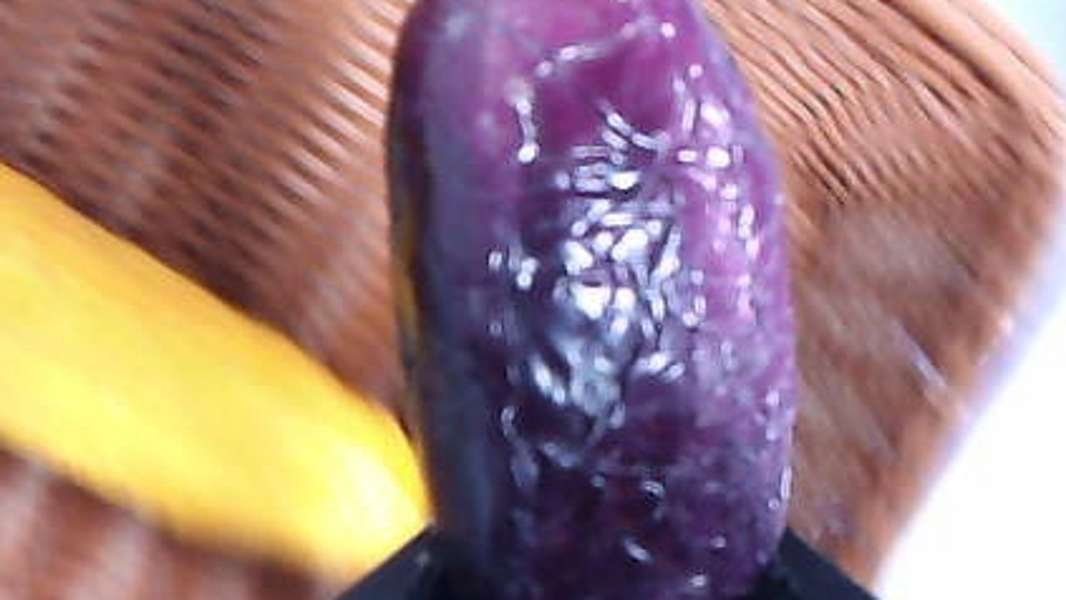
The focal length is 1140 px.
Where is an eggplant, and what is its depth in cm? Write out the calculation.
Location: (601, 404)
Edge pixels: (424, 450), (793, 418)
Size in the image = √((793 − 424)² + (450 − 418)²) = 370 px
True size ≈ 3.3 cm
Depth = focal length × true size ÷ size in the image = 1140 × 3.3 ÷ 370 = 10.2 cm
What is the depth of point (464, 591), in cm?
10.2
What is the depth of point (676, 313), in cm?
9.4
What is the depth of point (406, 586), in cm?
10.4
